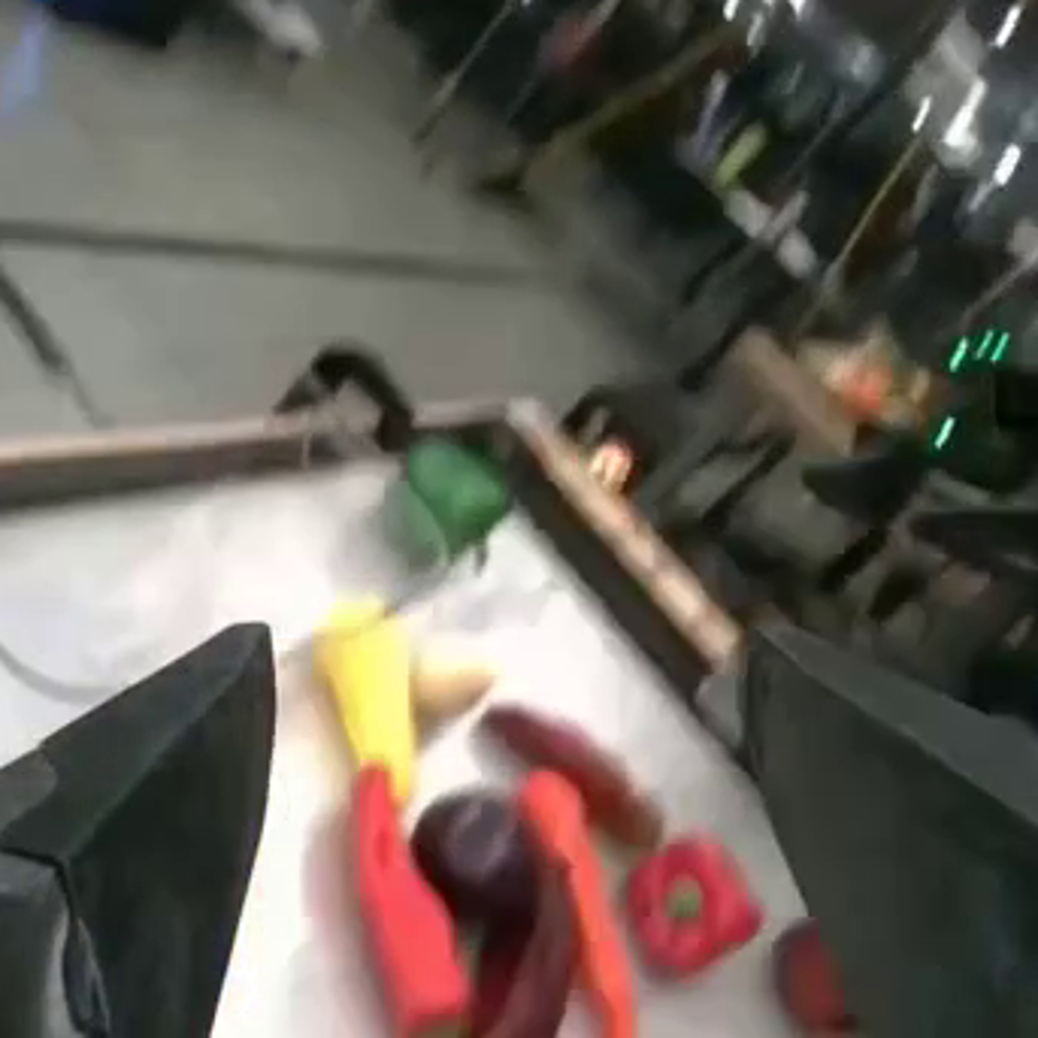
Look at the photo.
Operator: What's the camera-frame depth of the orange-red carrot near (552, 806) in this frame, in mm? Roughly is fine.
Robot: 537 millimeters
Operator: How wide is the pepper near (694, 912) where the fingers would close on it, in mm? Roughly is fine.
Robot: 67 millimeters
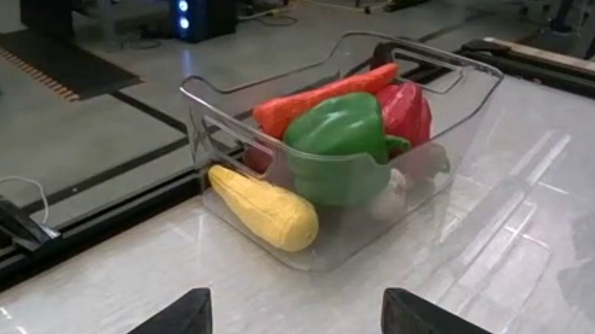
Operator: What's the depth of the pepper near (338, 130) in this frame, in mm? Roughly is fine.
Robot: 324 millimeters
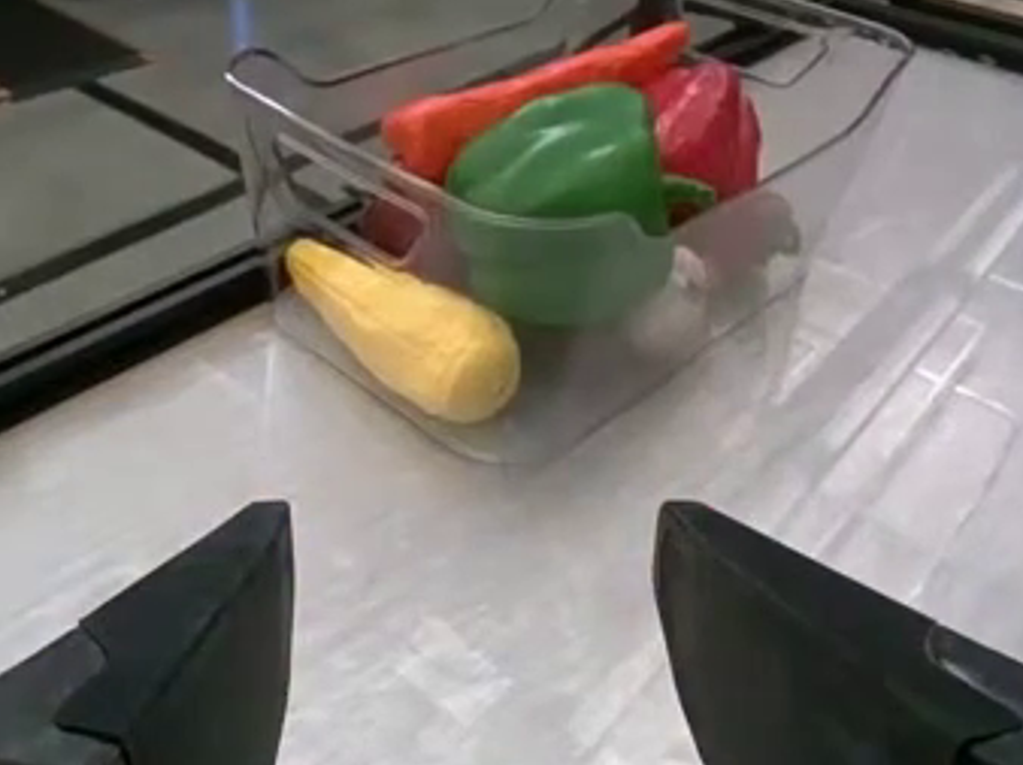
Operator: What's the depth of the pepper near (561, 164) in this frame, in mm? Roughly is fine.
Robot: 324 millimeters
